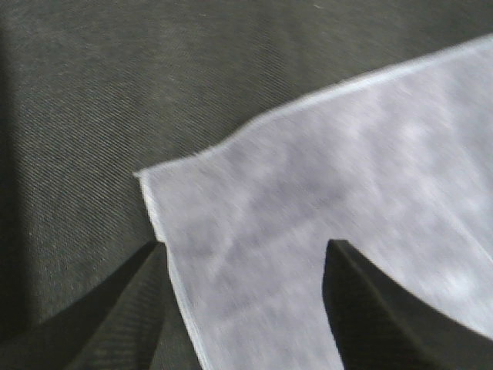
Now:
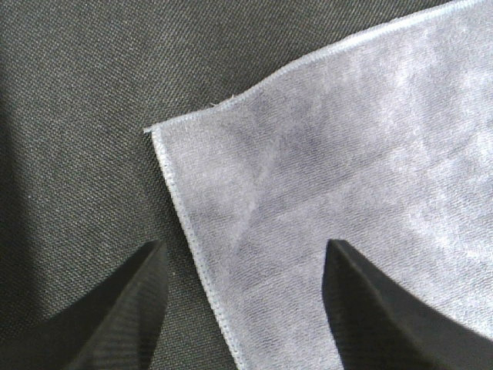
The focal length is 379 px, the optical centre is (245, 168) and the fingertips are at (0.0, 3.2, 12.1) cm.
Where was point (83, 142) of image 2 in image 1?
[81, 185]
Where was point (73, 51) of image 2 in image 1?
[76, 107]
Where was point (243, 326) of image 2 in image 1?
[220, 357]
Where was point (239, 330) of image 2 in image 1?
[216, 361]
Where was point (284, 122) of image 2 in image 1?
[256, 169]
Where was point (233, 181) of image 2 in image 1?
[211, 220]
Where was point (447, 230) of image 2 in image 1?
[401, 264]
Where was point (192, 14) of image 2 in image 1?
[178, 77]
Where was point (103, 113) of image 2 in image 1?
[100, 160]
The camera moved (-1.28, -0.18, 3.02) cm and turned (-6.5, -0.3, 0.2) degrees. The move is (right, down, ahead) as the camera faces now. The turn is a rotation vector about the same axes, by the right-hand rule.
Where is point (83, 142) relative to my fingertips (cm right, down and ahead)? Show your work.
In image 1: (81, 185)
Lens distortion: small
Corrected for the turn = (81, 185) rotated by (6.5, 0.3, -0.2) degrees = (83, 143)
Disparity in y = 143 - 142 = 1 px, too small to triangulate
Estimated depth ≈ 21.0 cm
Right of the camera = (x - centre x) * depth / focal length = (83 - 245) * 21.0 / 379 = -9.0 cm
Down from the camera = (y - centre y) * depth / focal length = (142 - 168) * 21.0 / 379 = -1.4 cm
Offset = (right, down, depth) - fingertips = (-9.0, -1.4, 21.0) - (0.0, 3.2, 12.1) = (-9.0, -4.6, 8.9) cm
Between the fingers? no
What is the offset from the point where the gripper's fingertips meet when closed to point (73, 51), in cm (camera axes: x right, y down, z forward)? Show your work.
In image 1: (76, 107)
Lens distortion: small, but there's too little parallax to triangulate reliably
Estimated depth ≈ 21.4 cm
Right of the camera ≈ -9.6 cm
Down from the camera ≈ -6.5 cm
Offset = (right, down, depth) - fingertips = (-9.6, -6.5, 21.4) - (0.0, 3.2, 12.1) = (-9.6, -9.7, 9.3) cm
Between the fingers? no
